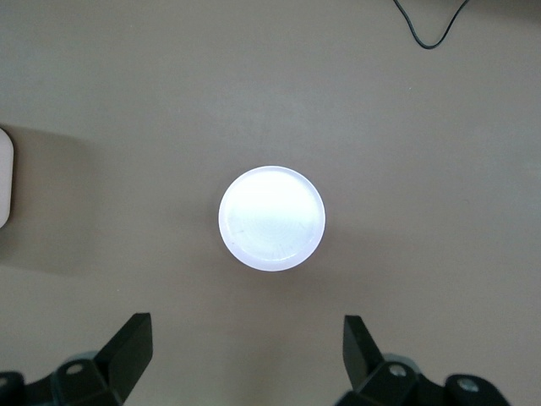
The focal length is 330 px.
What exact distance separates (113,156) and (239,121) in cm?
23.5

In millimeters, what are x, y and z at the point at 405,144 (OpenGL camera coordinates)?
(231, 105, -568)

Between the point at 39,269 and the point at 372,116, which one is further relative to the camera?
the point at 39,269

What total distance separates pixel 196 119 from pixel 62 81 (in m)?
0.25

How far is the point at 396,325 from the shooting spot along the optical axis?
1.980 feet

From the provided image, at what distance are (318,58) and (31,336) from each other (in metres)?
0.74

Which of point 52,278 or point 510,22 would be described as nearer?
point 510,22

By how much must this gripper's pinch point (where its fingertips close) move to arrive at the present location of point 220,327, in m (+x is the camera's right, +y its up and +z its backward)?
(-0.088, -0.172, -0.450)

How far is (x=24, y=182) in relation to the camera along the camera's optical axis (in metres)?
0.59

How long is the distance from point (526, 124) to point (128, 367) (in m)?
0.69

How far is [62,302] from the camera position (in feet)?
2.02

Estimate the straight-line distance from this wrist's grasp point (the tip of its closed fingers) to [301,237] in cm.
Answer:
42.0

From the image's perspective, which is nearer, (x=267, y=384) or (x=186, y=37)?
(x=186, y=37)

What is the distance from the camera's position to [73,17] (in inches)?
22.01

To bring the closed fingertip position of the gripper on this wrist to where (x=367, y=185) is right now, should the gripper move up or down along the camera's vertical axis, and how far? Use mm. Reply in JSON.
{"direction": "up", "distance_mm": 93}

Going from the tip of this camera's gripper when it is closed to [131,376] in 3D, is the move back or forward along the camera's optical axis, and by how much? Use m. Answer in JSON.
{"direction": "back", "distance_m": 0.036}

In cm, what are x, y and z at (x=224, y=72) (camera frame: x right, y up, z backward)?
(-8.3, 22.8, -56.3)

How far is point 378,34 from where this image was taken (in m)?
0.55

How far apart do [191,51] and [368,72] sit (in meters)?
0.30

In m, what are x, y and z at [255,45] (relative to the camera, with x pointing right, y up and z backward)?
(-0.029, 0.272, -0.556)

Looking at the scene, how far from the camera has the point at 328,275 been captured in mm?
597

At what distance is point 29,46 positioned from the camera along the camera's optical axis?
567 millimetres

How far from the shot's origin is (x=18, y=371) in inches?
24.91

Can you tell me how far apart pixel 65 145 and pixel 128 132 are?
0.12 metres

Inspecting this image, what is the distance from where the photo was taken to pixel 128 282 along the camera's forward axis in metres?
0.61
